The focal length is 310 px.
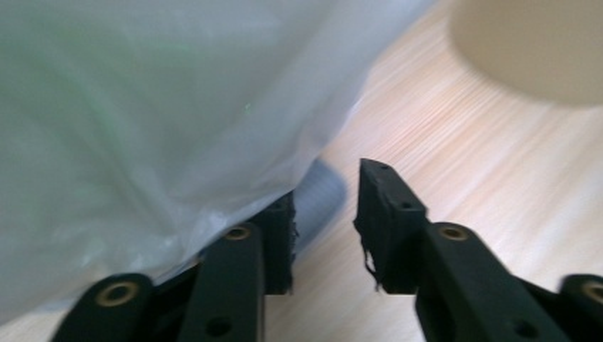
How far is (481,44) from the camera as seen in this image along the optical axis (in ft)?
0.82

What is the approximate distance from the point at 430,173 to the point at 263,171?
3.94 inches

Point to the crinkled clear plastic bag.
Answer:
[155,121]

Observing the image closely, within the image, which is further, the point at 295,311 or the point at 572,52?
the point at 572,52

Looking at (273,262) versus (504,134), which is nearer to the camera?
(273,262)

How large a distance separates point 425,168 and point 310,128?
0.08 metres

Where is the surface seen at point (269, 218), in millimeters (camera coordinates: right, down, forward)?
(-9, 13, 86)

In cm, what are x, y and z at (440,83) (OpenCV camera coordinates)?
(10.1, -6.4, 22.4)

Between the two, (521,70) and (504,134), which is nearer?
(504,134)

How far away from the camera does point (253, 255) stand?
6.8 centimetres

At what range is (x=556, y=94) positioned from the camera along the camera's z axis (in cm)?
22.1

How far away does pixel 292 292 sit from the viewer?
5.70 inches

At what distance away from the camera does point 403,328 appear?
13.8cm

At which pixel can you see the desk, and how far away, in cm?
(482, 177), 18.2 cm

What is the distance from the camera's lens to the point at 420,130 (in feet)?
0.66

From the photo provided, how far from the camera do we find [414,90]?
0.720ft

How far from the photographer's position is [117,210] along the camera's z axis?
0.17m

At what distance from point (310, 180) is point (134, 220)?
0.10 metres

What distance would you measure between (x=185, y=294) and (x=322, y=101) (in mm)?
168
